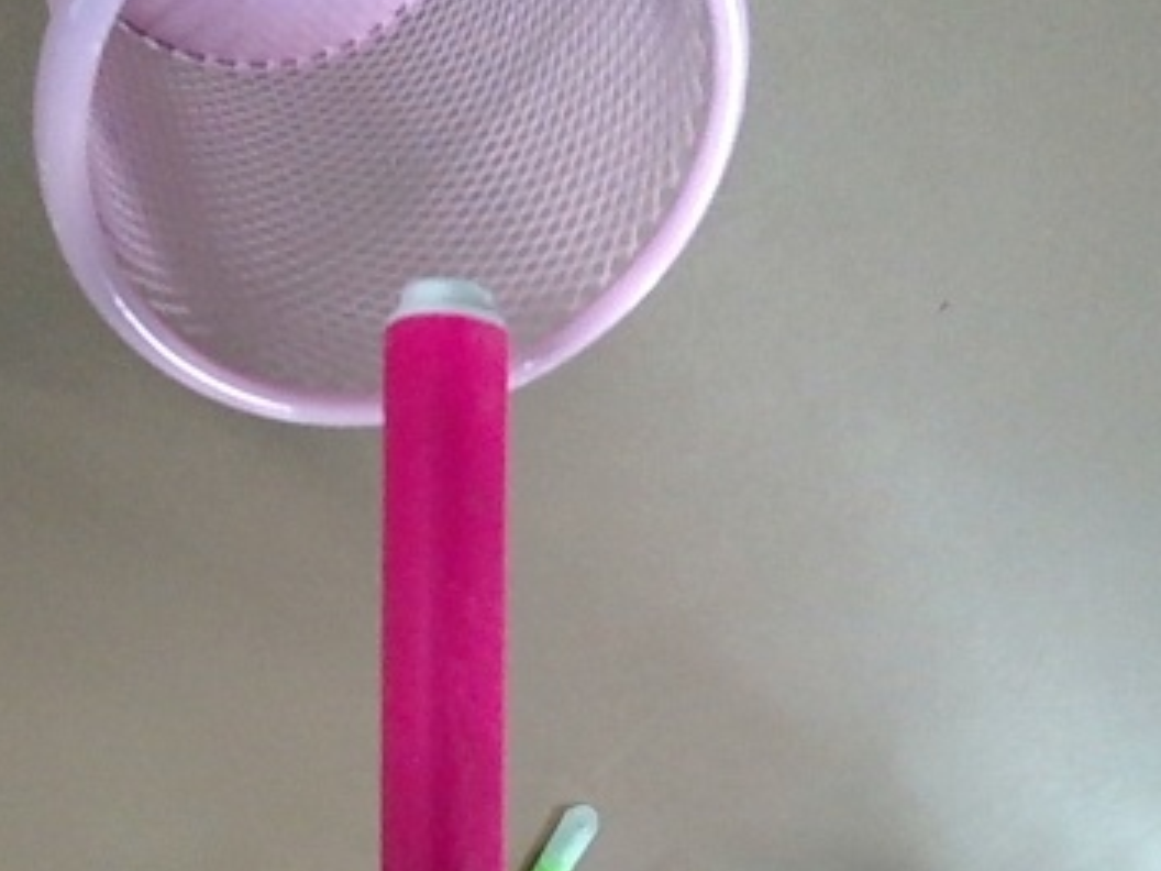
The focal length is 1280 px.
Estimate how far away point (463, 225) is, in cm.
20.5
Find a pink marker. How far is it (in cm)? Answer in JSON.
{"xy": [446, 344], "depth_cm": 14.4}
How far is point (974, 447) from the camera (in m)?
0.431
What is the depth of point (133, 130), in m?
0.192
